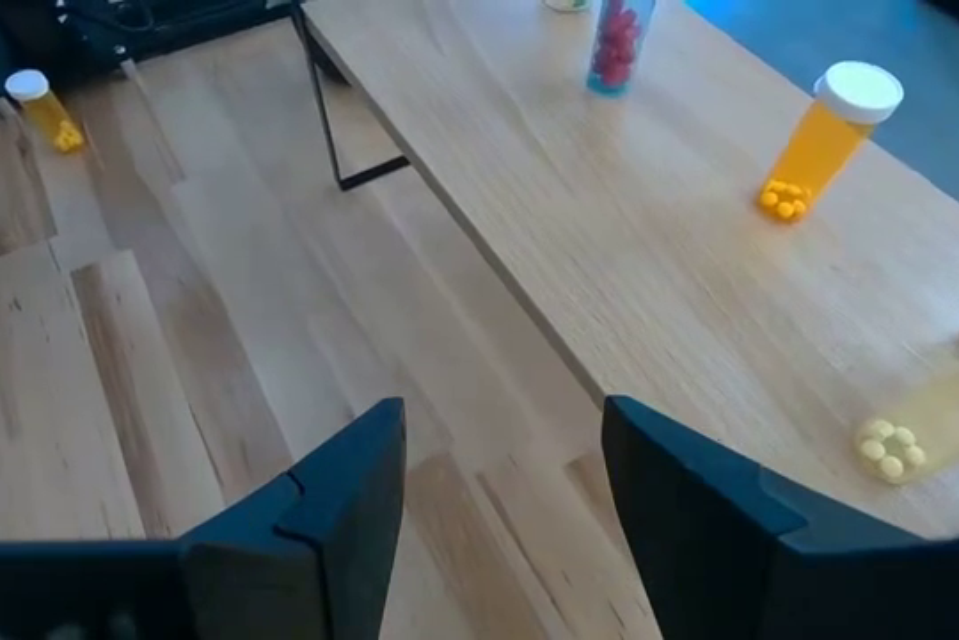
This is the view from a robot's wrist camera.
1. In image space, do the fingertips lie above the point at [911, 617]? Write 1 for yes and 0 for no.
1
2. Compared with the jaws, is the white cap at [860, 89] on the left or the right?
right
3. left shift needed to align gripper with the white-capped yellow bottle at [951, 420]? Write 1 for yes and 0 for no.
0
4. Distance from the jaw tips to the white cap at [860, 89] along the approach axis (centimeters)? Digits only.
12.1
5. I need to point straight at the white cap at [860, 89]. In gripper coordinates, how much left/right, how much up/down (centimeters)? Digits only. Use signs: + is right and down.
(13.0, -6.2)
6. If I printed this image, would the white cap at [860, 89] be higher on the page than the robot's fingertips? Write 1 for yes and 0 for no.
1
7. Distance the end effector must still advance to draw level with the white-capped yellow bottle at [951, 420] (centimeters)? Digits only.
4.6
